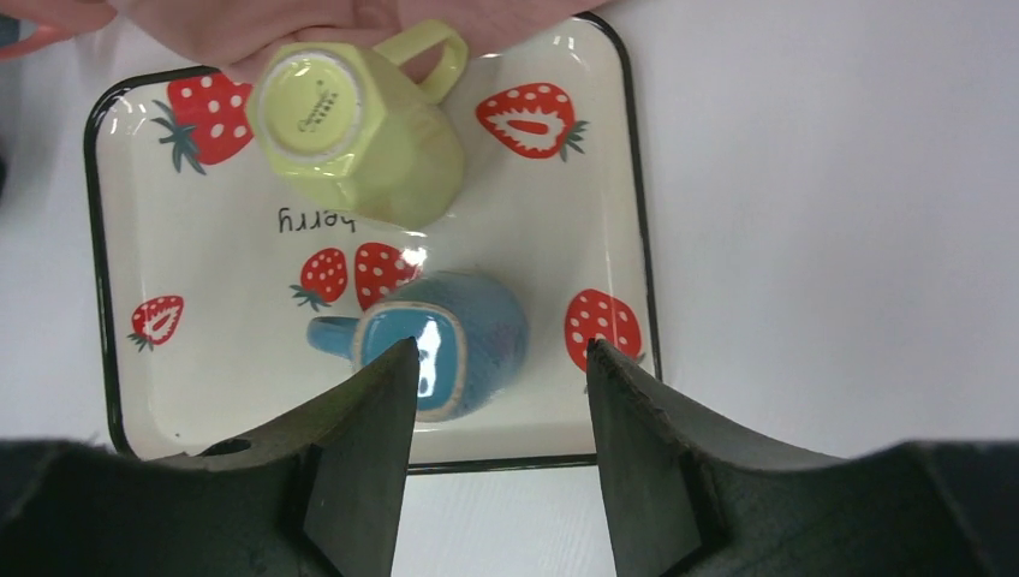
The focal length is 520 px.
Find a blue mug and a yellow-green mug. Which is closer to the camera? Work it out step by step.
Blue mug: at (481, 331), depth ≈ 23.5 cm
Yellow-green mug: at (361, 132), depth ≈ 21.3 cm
Depths: 21.3 < 23.5
Closer: yellow-green mug
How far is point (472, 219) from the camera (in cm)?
31.9
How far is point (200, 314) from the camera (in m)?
0.343
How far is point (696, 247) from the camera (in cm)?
30.1
